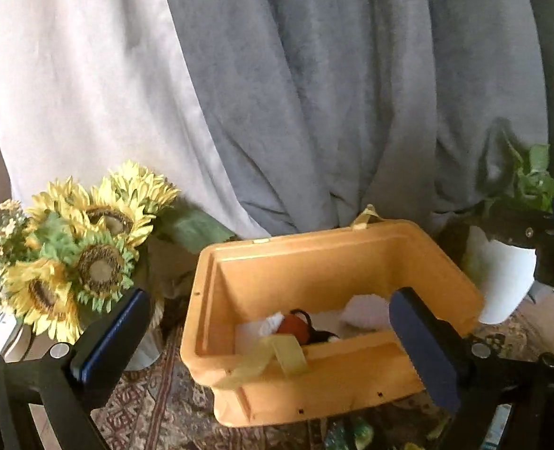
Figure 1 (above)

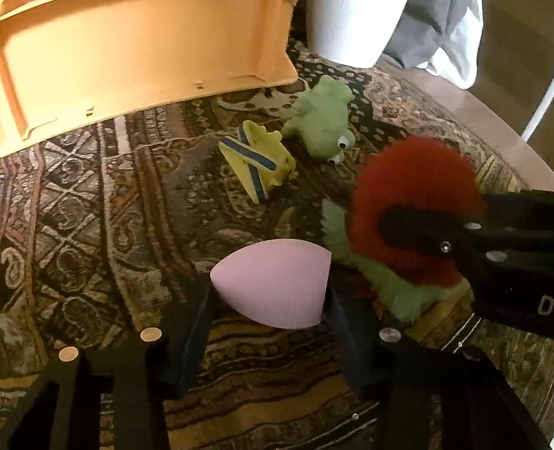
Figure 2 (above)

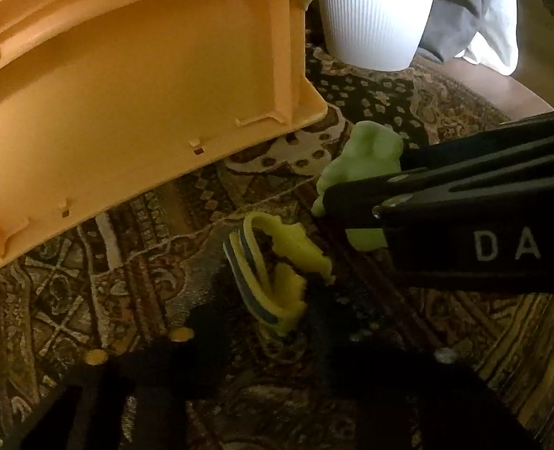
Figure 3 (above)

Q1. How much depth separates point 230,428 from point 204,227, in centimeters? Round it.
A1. 6 cm.

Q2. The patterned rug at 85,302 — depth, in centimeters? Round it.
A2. 13 cm.

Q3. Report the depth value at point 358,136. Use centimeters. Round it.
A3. 13 cm.

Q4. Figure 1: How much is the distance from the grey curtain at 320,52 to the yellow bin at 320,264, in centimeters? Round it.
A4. 28 cm.

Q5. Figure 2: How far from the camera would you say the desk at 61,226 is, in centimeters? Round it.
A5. 14 cm.

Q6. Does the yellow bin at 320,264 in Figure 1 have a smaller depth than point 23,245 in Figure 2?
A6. Nope.

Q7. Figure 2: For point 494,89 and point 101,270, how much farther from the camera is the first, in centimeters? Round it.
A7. 25 cm.

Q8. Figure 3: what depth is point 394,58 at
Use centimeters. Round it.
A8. 26 cm.

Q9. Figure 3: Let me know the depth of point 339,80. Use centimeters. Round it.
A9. 25 cm.

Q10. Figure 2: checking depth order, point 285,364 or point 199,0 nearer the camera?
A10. Point 285,364.

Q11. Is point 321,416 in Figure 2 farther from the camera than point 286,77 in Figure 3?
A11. Nope.

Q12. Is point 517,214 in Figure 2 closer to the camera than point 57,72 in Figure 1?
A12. Yep.

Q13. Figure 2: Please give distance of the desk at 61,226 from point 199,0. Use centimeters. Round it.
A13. 18 cm.

